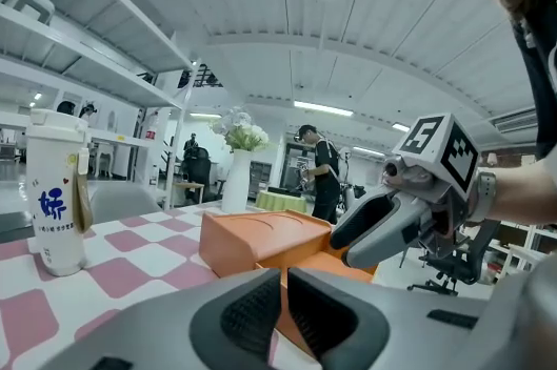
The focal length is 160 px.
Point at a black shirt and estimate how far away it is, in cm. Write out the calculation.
Location: (327, 185)
Edge pixels: (326, 140), (328, 197)
Apparent size = √((328 - 326)² + (197 - 140)²) = 57 px
Physical size ≈ 65.3 cm
Depth = focal length × physical size / apparent size = 160 × 65.3 / 57 = 183.3 cm
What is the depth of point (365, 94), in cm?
265.5
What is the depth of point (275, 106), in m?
3.760
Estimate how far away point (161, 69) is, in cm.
122.2
